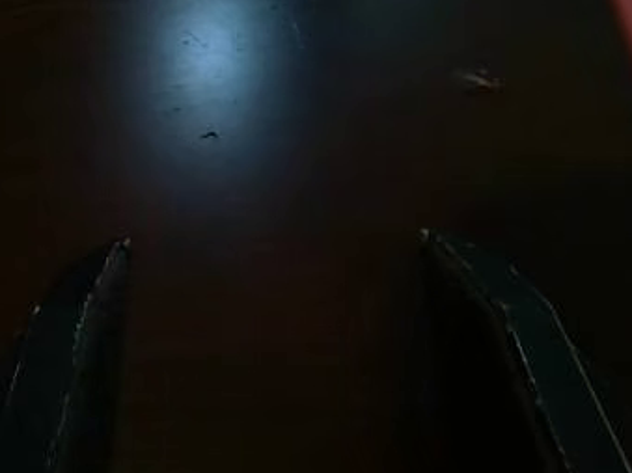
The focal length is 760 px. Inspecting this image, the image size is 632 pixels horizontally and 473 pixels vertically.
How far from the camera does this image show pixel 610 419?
7.9 cm

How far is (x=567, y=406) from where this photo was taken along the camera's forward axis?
0.08 m

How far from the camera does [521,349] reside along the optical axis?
3.30 inches

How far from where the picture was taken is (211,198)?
0.877ft

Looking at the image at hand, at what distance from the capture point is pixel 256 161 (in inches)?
11.17

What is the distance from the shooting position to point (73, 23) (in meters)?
0.32

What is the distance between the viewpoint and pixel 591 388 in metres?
0.08

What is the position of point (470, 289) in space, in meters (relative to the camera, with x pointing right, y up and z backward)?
(0.018, -0.006, -0.091)

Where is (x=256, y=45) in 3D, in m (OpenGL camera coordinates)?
(-0.026, 0.085, -0.332)

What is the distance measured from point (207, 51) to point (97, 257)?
0.24m

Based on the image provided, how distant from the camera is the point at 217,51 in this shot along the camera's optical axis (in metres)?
0.32

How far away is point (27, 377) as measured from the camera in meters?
0.08

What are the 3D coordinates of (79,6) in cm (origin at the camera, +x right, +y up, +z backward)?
(-10.7, 10.4, -32.8)
